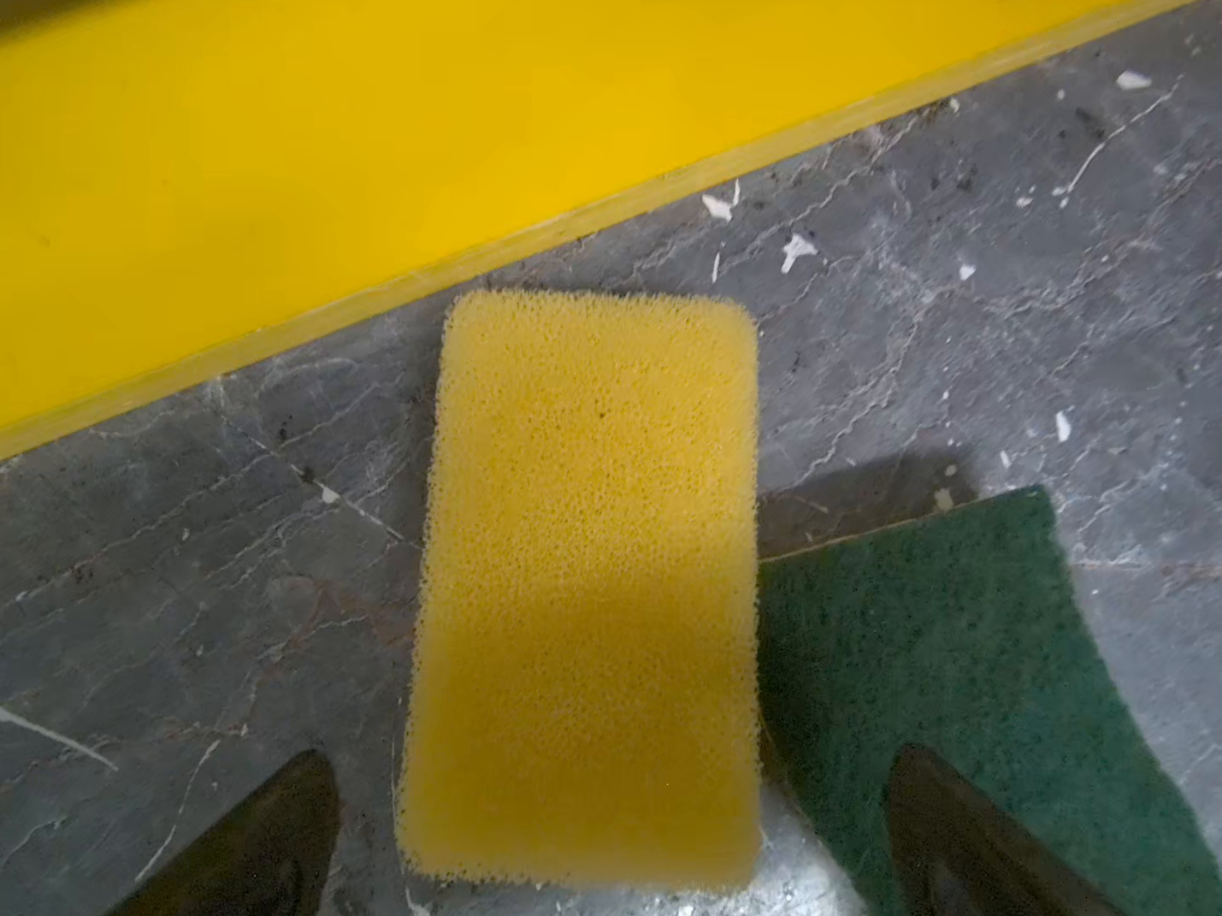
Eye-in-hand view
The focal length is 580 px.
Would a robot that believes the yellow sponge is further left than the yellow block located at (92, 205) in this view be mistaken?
yes

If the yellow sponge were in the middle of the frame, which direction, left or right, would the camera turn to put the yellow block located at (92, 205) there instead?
left

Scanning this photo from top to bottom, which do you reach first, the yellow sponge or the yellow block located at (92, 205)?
the yellow block

